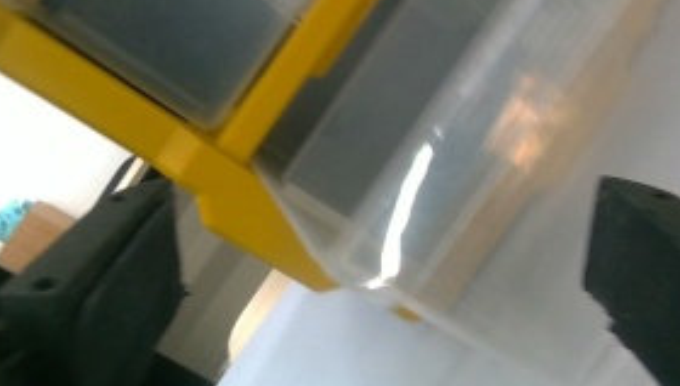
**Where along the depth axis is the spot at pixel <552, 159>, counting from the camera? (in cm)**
21.2 centimeters

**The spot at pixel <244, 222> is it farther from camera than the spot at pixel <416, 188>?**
yes

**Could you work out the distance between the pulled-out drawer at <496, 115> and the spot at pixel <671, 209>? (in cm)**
3.3 centimeters

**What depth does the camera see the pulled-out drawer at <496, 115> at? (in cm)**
10.1 centimeters

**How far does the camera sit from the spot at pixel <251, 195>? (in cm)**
17.5 centimeters

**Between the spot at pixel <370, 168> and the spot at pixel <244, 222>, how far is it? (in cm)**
5.2 centimeters

